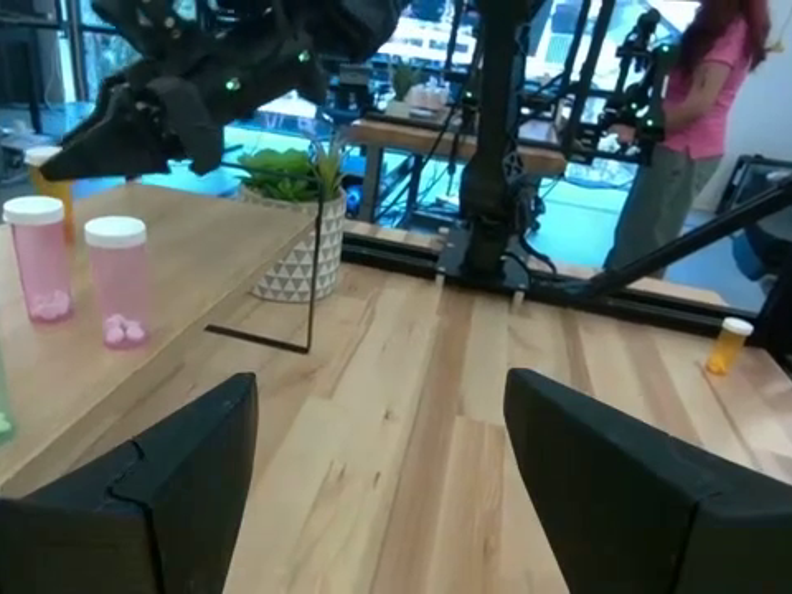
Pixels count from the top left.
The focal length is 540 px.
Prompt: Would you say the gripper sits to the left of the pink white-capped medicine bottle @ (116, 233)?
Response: No

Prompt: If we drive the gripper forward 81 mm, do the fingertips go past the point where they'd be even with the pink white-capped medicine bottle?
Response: No

